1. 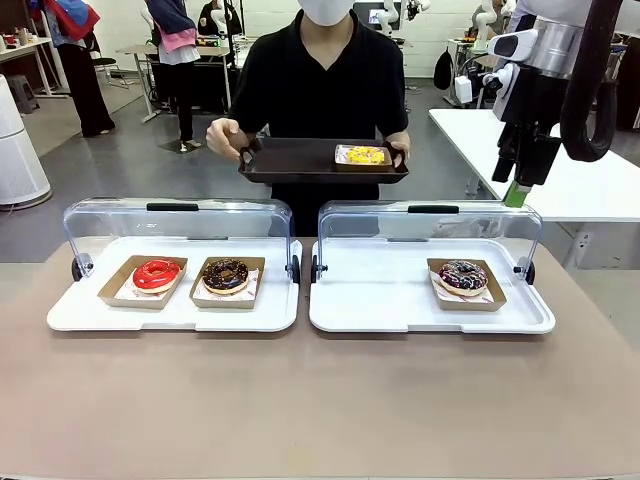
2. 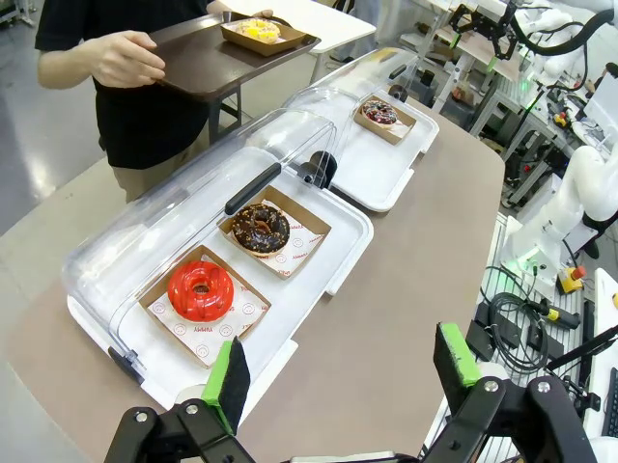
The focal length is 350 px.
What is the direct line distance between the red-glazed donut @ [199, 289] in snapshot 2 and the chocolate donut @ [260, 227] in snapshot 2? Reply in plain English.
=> In the real scene, the red-glazed donut @ [199, 289] in snapshot 2 and the chocolate donut @ [260, 227] in snapshot 2 are separated by 15.6 centimeters, point to point.
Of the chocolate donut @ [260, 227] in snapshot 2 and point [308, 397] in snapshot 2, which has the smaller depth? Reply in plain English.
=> The nearer to the camera, of the chocolate donut @ [260, 227] in snapshot 2 and point [308, 397] in snapshot 2, is point [308, 397] in snapshot 2.
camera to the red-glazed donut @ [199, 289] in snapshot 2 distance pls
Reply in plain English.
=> The depth of the red-glazed donut @ [199, 289] in snapshot 2 is 49.4 centimeters.
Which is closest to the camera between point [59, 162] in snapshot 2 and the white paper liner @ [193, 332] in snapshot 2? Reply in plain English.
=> Between point [59, 162] in snapshot 2 and the white paper liner @ [193, 332] in snapshot 2, the one closer to the camera is the white paper liner @ [193, 332] in snapshot 2.
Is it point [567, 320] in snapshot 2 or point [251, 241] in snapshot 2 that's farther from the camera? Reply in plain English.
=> Of point [567, 320] in snapshot 2 and point [251, 241] in snapshot 2, the one with the larger depth is point [567, 320] in snapshot 2.
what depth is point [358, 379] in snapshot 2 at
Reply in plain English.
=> From where the picture was taken, point [358, 379] in snapshot 2 is about 52.4 centimeters away.
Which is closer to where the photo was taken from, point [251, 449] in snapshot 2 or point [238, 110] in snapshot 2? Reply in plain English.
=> Of point [238, 110] in snapshot 2 and point [251, 449] in snapshot 2, the one nearer the lens is point [251, 449] in snapshot 2.
